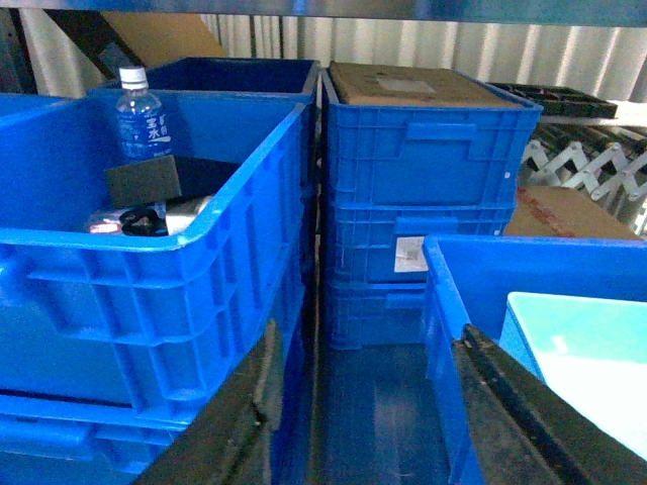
| required lateral move for the ribbed crate at 153,263 | left |
| fingertip advance needed to reach the ribbed crate at 153,263 | 0.13 metres |
